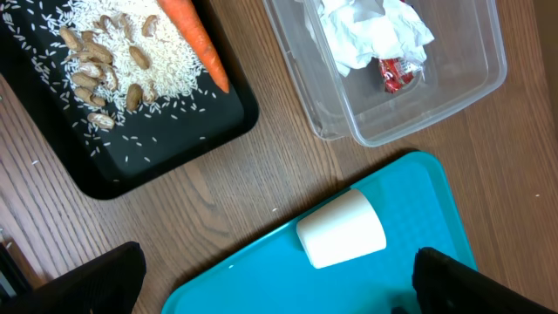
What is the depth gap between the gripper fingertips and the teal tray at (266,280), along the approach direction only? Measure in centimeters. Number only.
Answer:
18.4
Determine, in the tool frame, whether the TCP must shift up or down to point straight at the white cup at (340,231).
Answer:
down
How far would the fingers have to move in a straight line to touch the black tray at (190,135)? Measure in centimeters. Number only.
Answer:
24.9
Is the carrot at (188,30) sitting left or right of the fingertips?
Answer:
left
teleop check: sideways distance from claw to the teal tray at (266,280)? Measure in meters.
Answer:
0.017 left
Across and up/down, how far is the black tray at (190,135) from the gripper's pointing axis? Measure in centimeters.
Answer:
9.9 left; 4.5 down
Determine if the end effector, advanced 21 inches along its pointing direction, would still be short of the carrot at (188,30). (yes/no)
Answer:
No
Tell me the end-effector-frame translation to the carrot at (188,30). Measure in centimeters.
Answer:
9.0 left; 6.2 up; 23.4 forward
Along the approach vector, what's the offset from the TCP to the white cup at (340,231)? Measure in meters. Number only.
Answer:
0.179
